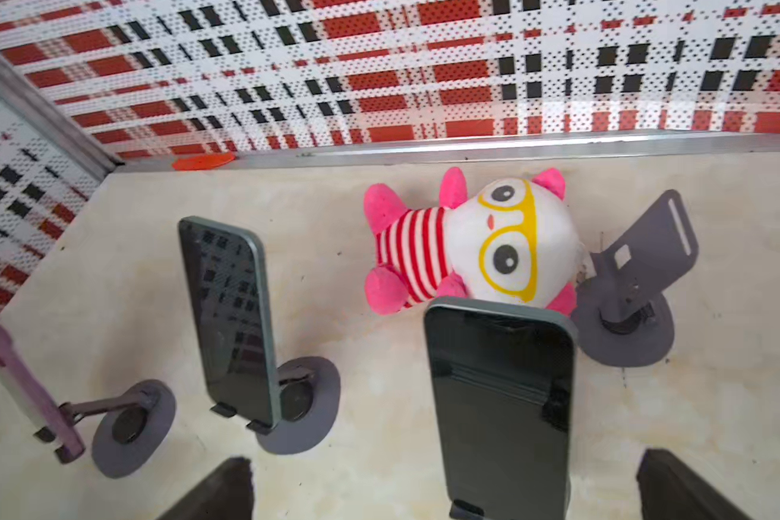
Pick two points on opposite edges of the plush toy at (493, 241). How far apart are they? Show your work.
Real size ≈ 18.1 cm
Endpoints: (375, 241), (581, 241)
Apparent size = 581 − 375 = 206 px
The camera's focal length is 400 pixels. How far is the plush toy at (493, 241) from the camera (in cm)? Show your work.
Distance = focal length × real size / apparent size = 400 × 18.1 / 206 = 35.1 cm
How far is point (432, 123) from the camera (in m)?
0.55
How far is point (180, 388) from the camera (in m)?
0.41
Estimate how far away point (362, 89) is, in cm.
52.2
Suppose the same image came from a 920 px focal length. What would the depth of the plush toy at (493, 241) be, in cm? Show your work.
Distance = focal length × real size / apparent size = 920 × 18.1 / 206 = 80.8 cm
